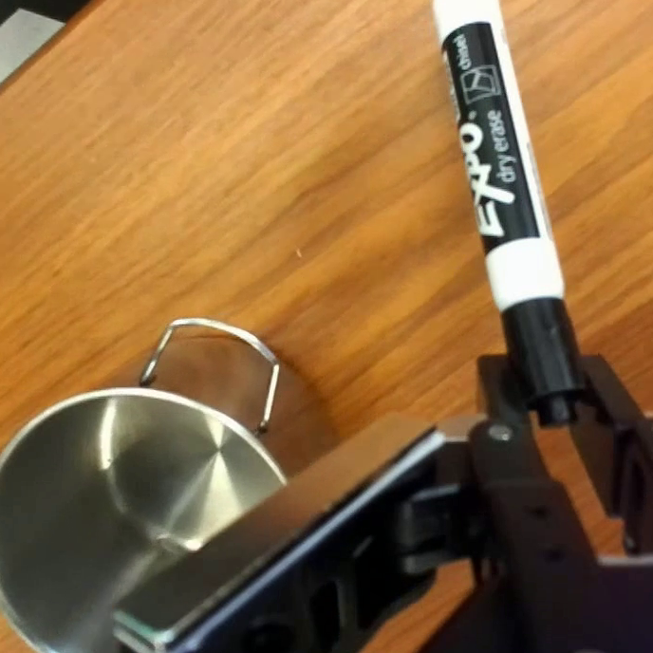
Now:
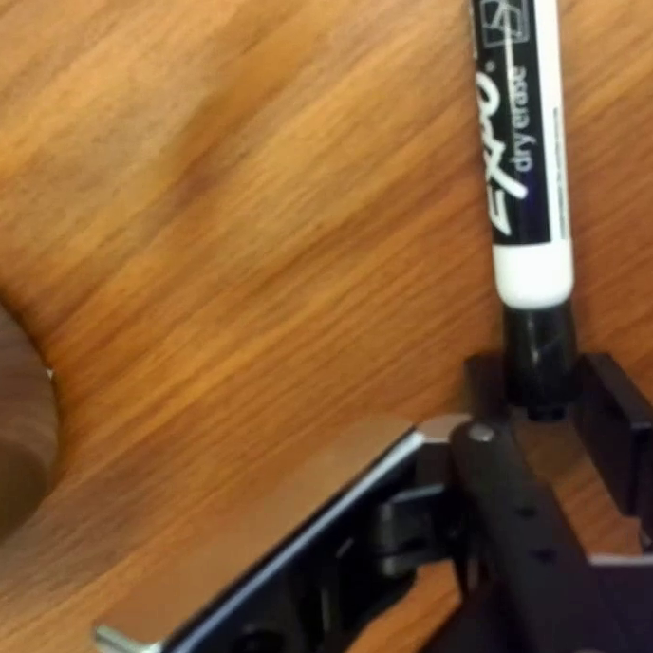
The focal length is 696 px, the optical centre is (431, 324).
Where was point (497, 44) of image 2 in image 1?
moved
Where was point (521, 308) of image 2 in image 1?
moved
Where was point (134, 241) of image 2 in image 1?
[398, 336]
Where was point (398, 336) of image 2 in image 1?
hidden
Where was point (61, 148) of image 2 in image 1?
[353, 274]
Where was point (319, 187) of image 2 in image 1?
hidden
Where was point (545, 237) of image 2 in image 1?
moved
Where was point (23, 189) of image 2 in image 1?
[323, 301]
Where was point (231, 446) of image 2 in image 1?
hidden
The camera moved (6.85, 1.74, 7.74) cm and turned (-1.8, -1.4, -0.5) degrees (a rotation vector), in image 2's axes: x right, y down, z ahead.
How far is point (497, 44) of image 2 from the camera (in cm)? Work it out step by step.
Same point in image 1: it moved, so can't triangulate
Depth ≈ 14.5 cm
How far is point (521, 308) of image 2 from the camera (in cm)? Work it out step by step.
Same point in image 1: it moved, so can't triangulate
Depth ≈ 15.8 cm
